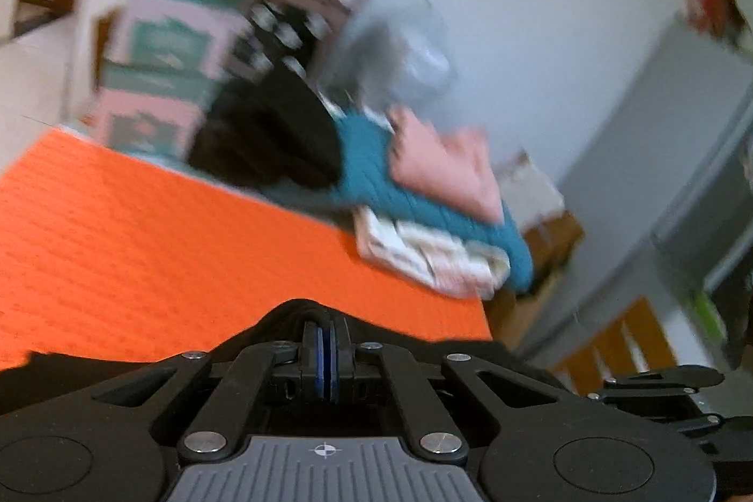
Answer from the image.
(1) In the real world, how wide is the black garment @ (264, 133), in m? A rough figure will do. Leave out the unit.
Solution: 0.21
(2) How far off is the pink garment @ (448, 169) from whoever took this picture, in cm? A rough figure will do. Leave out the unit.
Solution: 61
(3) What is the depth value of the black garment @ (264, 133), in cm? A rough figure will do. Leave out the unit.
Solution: 55
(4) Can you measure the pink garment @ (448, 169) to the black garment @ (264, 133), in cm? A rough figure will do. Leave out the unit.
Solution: 29
